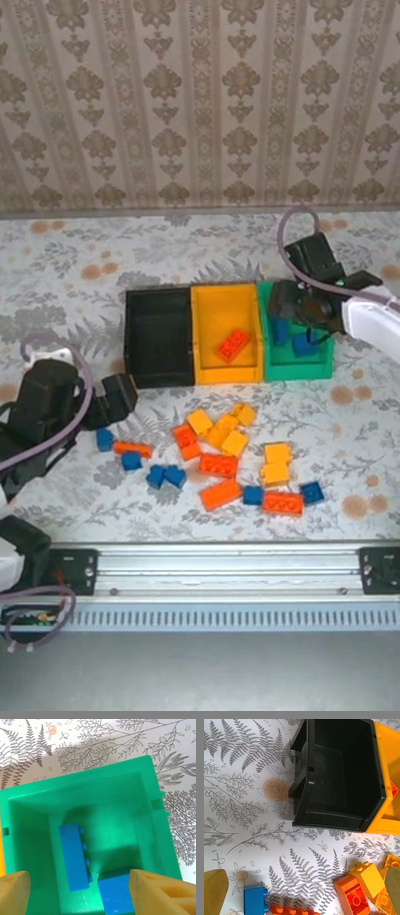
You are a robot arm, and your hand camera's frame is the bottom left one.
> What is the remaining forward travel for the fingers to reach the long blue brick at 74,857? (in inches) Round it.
2 in.
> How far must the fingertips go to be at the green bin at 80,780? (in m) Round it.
0.07 m.
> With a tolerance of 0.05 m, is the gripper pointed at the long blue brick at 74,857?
Yes.
